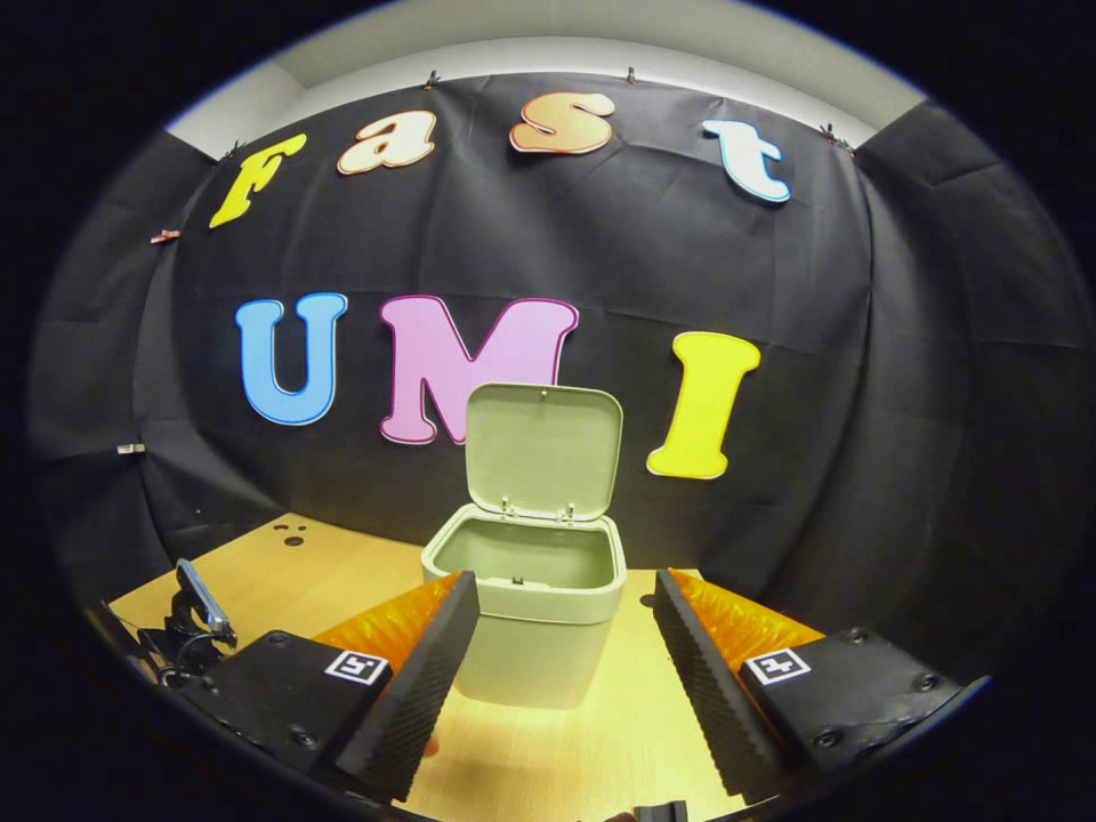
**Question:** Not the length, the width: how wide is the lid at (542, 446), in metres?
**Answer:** 0.194m.

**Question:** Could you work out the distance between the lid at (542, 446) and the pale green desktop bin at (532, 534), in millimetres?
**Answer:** 158mm.

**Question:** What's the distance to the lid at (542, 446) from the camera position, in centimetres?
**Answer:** 45.1cm.

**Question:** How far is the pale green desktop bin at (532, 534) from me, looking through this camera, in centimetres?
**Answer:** 50.3cm.

